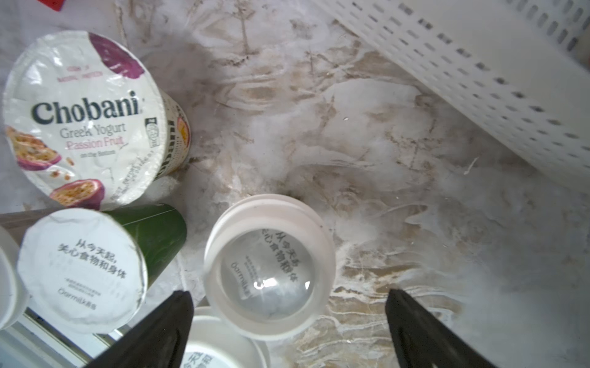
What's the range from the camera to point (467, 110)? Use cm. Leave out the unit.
15.0

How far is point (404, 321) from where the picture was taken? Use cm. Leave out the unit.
8.3

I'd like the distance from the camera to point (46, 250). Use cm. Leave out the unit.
11.7

